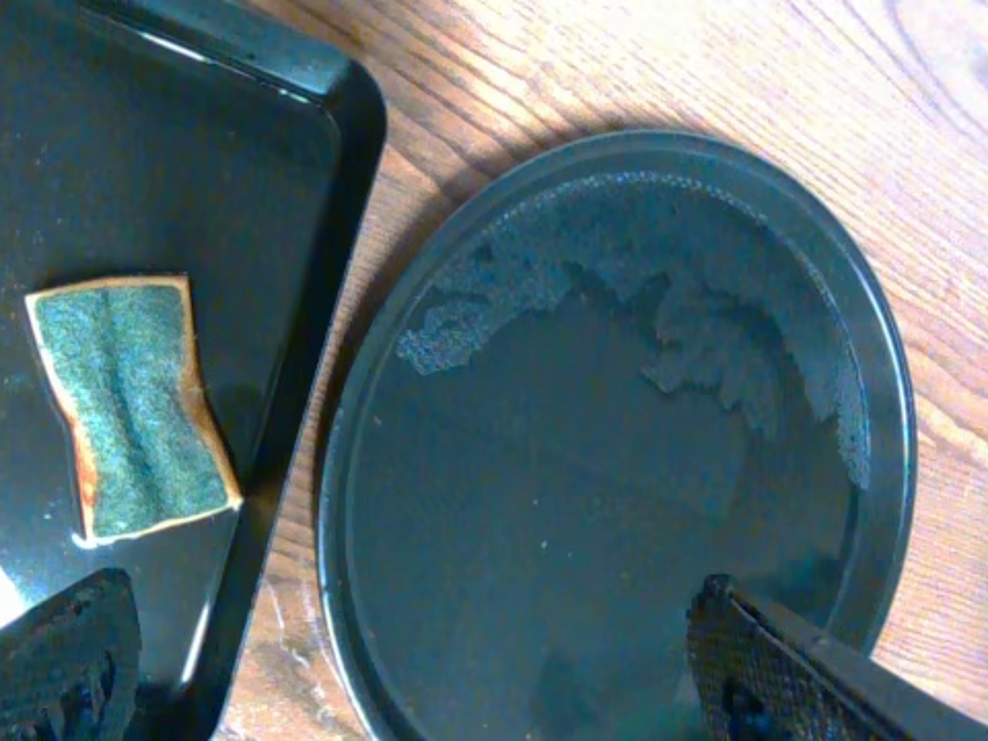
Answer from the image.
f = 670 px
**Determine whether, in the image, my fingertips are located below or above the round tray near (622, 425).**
The fingertips appear below the round tray near (622, 425) in the image.

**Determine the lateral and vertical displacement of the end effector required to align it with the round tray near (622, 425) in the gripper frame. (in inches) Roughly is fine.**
The alignment correction needed for the round tray near (622, 425) in the tool frame is 4 inches right and 4 inches down.

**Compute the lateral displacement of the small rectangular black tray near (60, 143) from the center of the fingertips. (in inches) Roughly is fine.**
Roughly 5 inches left for the small rectangular black tray near (60, 143).

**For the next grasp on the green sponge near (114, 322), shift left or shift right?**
Left, judging by the image.

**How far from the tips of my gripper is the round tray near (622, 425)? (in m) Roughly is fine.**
The gap is 0.27 metres.

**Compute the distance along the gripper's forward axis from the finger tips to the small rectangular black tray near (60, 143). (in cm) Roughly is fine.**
Around 19 centimetres forward.

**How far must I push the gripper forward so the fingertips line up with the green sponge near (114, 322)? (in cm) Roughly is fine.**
It's 15 centimetres.

